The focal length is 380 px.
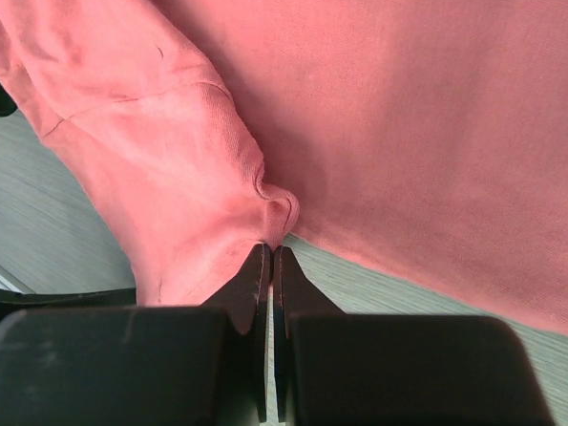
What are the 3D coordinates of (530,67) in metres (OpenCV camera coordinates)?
(0.073, -0.043, 0.110)

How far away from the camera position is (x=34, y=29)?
8.96 inches

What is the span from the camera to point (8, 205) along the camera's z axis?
380 millimetres

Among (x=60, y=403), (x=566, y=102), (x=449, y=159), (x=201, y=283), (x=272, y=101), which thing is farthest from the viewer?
(x=201, y=283)

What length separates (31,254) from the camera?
15.59 inches

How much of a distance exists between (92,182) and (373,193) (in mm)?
202

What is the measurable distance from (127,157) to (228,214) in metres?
0.084

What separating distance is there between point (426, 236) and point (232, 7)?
124mm

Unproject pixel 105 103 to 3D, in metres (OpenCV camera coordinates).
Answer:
(-0.105, -0.065, 0.217)

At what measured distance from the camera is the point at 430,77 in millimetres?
126

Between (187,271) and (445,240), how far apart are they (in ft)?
0.460

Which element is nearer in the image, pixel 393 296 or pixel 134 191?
pixel 393 296

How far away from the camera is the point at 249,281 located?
10.0 cm

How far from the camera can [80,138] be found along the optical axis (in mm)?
249

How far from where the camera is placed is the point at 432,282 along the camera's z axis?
0.155 metres

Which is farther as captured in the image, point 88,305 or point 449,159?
point 88,305

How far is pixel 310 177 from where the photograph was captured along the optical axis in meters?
0.167

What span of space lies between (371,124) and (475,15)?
4.7 cm

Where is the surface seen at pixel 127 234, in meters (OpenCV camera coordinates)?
(-0.109, 0.015, 0.259)

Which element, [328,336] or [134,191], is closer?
[328,336]

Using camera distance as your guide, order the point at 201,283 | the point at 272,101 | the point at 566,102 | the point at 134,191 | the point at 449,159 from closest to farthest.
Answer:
the point at 566,102, the point at 449,159, the point at 272,101, the point at 201,283, the point at 134,191

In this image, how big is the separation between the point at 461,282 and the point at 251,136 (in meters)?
0.108

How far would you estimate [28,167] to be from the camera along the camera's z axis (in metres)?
0.321
